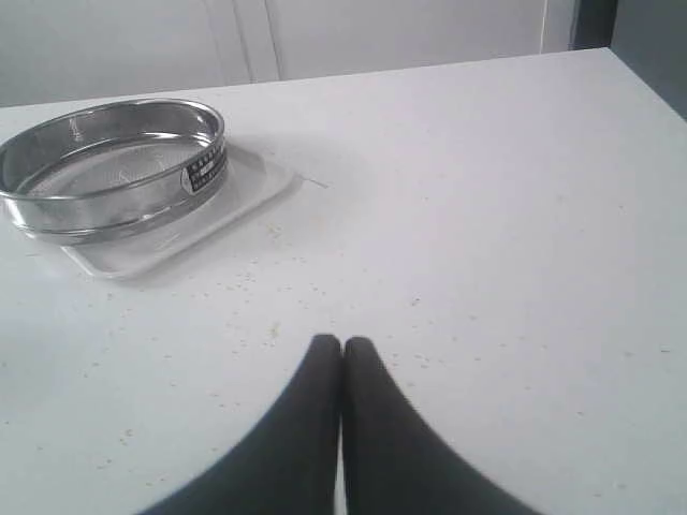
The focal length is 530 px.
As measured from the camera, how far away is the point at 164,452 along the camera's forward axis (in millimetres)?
289

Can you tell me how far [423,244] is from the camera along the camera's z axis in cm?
40.2

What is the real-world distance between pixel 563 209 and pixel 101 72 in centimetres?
90.7

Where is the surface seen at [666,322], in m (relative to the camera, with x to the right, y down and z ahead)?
(0.193, 0.051, 0.319)

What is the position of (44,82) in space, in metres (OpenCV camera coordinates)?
(-0.568, -0.297, 1.017)

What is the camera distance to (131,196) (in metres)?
0.407

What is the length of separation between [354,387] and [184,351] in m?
0.278

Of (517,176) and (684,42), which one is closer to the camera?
(517,176)

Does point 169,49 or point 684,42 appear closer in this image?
point 684,42

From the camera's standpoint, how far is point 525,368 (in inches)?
11.98

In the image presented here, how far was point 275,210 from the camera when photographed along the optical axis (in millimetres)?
462

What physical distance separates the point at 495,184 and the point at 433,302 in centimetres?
15.3

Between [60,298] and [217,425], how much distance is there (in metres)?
0.185

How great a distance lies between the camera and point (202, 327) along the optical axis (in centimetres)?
36.0

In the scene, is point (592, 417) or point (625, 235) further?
point (625, 235)

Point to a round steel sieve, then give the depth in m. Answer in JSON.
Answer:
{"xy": [113, 165], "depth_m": 0.534}

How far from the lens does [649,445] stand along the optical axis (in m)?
0.261

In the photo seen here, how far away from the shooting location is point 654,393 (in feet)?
0.928

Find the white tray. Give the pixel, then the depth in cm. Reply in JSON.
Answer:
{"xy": [177, 245], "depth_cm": 43.0}
